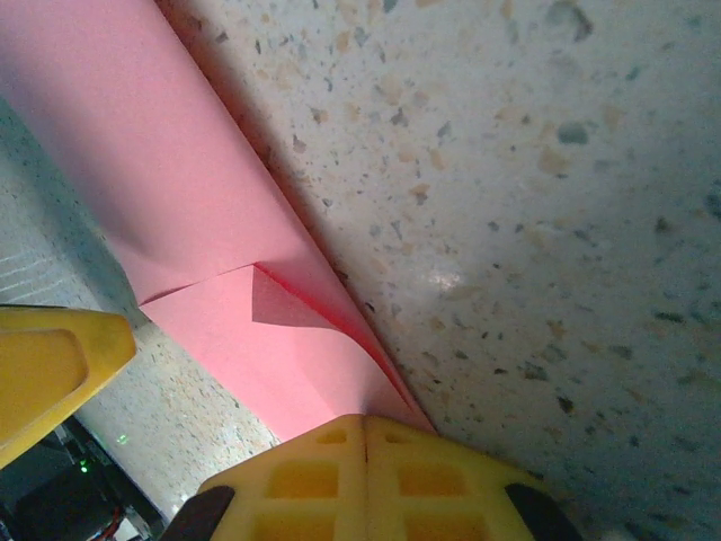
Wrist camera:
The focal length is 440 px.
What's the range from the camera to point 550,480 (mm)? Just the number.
67
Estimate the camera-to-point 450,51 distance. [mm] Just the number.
50
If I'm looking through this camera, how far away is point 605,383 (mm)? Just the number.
54
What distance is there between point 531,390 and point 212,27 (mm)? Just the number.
77
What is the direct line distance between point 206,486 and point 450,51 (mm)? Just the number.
68
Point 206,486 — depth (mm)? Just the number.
65
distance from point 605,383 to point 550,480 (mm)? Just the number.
22
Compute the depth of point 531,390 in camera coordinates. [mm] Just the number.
62
